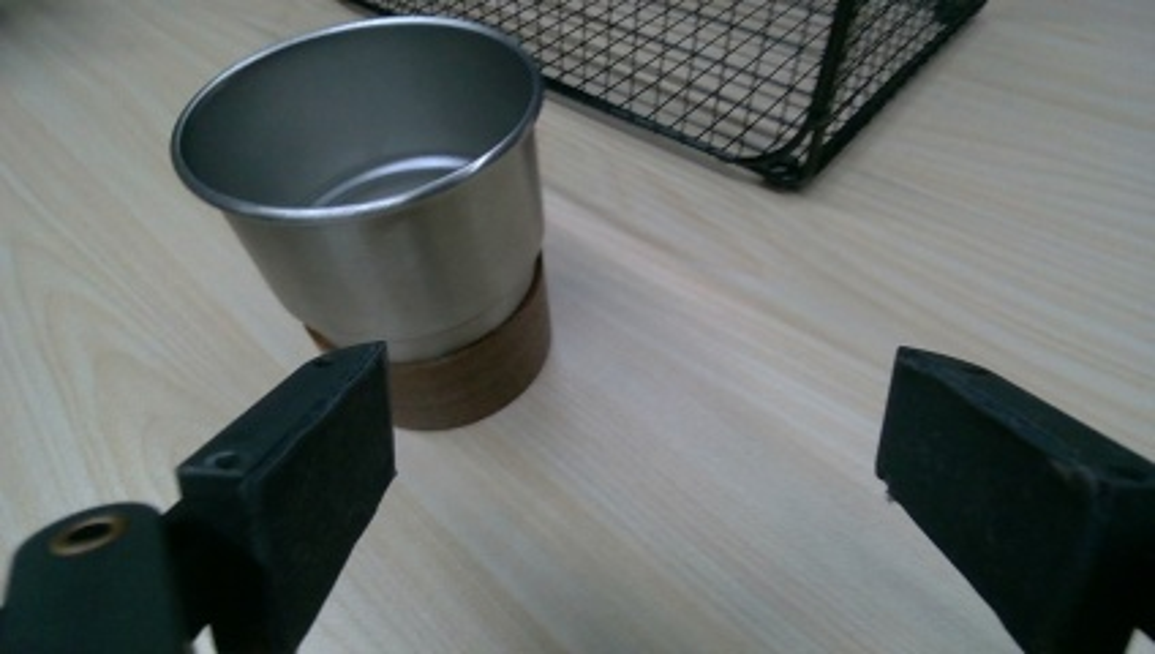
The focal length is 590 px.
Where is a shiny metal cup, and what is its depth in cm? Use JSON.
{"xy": [355, 140], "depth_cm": 16.9}
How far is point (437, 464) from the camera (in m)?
0.166
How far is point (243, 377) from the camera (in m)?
0.188
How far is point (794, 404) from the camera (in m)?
0.174
